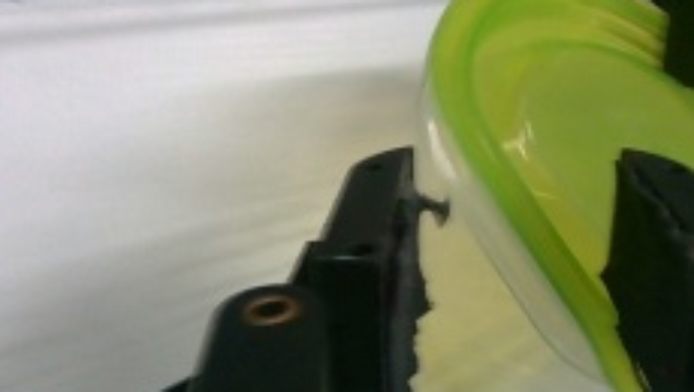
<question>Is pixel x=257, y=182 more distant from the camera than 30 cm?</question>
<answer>no</answer>
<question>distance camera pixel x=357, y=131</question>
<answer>around 18.8 cm</answer>
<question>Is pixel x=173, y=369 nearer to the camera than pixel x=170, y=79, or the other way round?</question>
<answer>pixel x=173, y=369</answer>
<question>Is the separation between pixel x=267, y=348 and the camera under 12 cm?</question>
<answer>yes</answer>
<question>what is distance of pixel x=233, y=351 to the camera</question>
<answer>around 6.6 cm</answer>
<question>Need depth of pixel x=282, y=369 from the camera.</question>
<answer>around 6.3 cm</answer>
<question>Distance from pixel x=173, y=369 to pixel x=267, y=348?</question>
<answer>around 7.4 cm</answer>
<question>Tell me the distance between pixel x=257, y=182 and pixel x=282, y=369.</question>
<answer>around 10.5 cm</answer>
